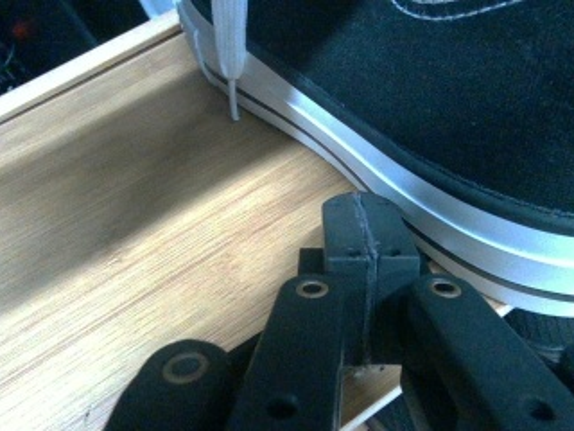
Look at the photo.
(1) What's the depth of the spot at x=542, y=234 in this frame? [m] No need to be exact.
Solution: About 0.07 m.
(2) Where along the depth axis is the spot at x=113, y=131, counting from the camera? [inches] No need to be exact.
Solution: About 7 in.
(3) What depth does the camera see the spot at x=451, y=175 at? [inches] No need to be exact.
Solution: About 3 in.
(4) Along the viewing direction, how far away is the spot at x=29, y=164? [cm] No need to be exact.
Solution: About 19 cm.
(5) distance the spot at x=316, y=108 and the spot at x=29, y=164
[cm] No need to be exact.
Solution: About 14 cm.
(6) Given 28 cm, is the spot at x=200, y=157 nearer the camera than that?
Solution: Yes.
